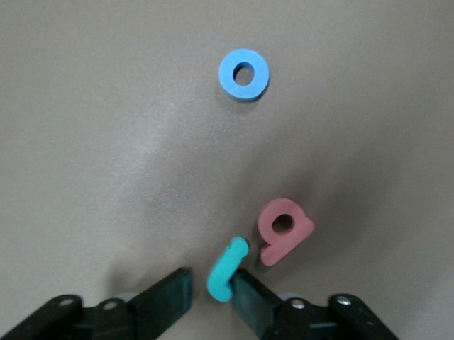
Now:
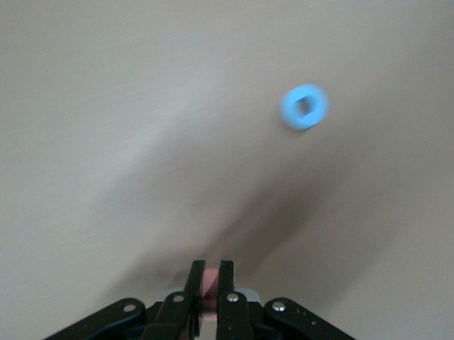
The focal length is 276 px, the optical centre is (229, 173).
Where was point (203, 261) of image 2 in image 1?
on the gripper
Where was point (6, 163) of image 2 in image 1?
out of view
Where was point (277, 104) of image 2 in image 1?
[213, 81]
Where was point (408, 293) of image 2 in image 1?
[436, 275]
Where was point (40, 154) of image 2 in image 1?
out of view
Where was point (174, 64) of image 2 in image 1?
[84, 65]
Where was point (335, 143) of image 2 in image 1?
[294, 110]
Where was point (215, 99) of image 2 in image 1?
[139, 93]
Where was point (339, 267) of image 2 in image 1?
[337, 259]
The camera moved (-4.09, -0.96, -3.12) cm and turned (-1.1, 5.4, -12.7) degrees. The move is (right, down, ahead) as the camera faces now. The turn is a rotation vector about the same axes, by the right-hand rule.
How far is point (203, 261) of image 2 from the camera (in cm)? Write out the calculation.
Same point in image 1: it moves with the camera, so can't triangulate
Estimated depth ≈ 15.9 cm
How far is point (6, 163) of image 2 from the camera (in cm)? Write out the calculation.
Same point in image 1: out of view, so can't triangulate
Estimated depth ≈ 15.9 cm
